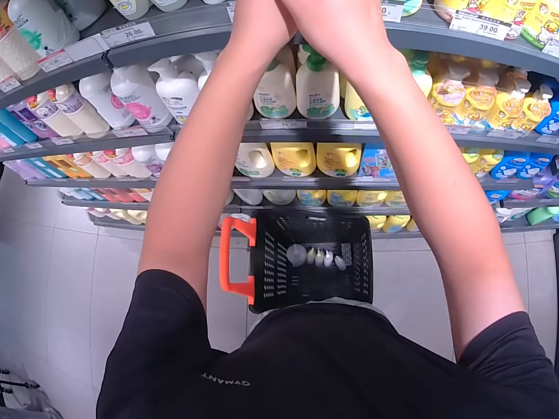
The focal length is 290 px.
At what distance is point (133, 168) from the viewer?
3.266 ft

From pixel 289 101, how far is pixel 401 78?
39.6 centimetres

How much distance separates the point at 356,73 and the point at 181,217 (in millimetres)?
218

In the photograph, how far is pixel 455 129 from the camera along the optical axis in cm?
55.2

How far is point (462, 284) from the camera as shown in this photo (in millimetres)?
248

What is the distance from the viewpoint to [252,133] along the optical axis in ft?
2.111

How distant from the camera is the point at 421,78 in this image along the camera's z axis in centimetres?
44.6

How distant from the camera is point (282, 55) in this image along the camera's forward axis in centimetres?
48.8

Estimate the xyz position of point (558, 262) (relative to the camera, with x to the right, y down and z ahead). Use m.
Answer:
(2.045, 0.462, 1.382)

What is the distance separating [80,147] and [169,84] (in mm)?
512

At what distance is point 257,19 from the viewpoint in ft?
0.759

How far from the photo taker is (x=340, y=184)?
0.933 m

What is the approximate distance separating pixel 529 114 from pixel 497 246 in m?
0.492

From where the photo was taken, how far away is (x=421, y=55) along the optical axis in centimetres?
42.4

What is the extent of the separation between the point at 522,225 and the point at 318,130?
5.753ft

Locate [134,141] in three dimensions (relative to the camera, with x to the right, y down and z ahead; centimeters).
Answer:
(-41.4, -18.2, 73.4)

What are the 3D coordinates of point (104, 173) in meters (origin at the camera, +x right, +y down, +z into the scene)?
(-0.706, -0.127, 1.009)
